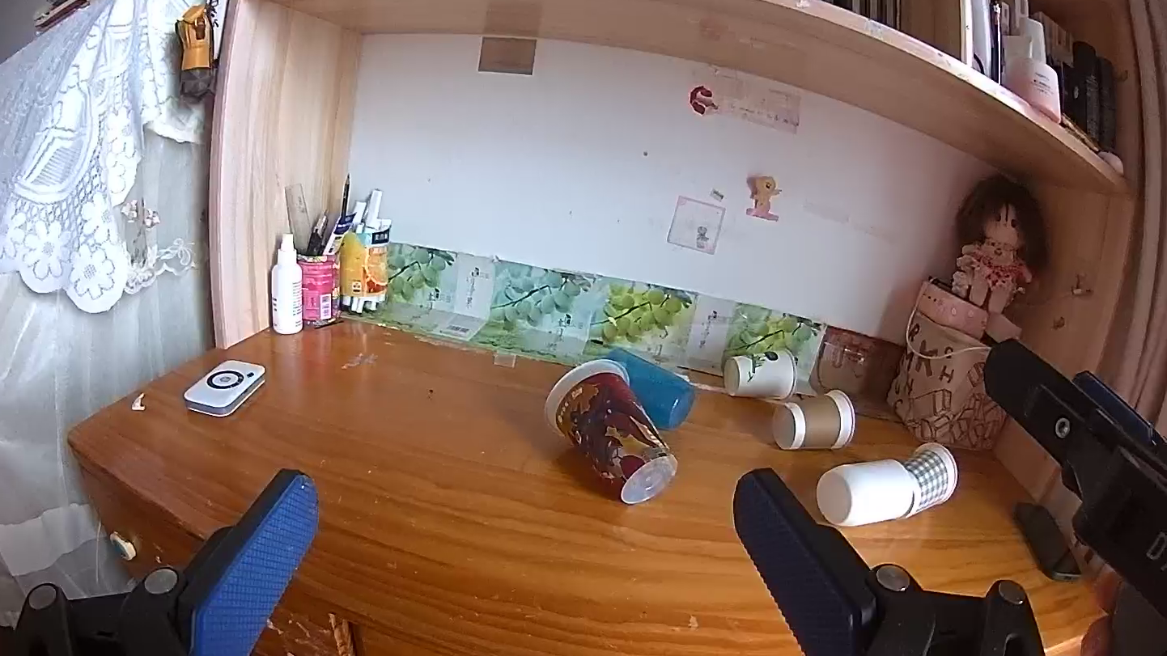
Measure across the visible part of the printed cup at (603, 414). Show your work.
True span ~ 13.2 cm
Endpoints: (566, 373), (666, 485)
Span in pixels = sqrt((666 - 566)**2 + (485 - 373)**2) = 150 px
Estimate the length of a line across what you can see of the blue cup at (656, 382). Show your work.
True span ~ 9.0 cm
Endpoints: (637, 355), (684, 420)
Span in pixels = sqrt((684 - 637)**2 + (420 - 355)**2) = 80 px
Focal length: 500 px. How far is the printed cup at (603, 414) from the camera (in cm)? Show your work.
Depth = focal length * true span / span in pixels = 500 * 13.2 / 150 = 44.0 cm
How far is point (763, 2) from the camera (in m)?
0.32
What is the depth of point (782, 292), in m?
0.66
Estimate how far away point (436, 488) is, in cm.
38.3
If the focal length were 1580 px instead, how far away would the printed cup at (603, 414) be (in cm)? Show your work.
Depth = focal length * true span / span in pixels = 1580 * 13.2 / 150 = 139.0 cm
